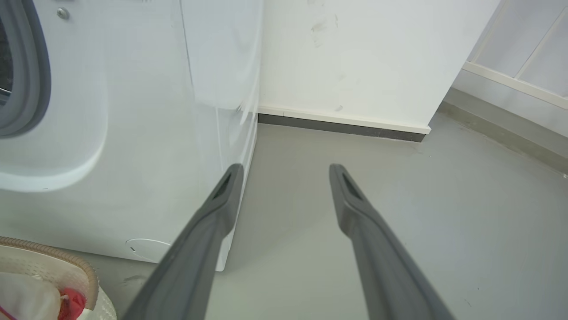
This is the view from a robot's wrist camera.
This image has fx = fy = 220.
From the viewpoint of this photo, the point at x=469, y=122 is 107.5cm away.
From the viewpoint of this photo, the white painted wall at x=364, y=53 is 72.0cm away.
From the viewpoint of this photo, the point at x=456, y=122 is 108.6cm away.
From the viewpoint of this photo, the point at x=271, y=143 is 82.3cm away.
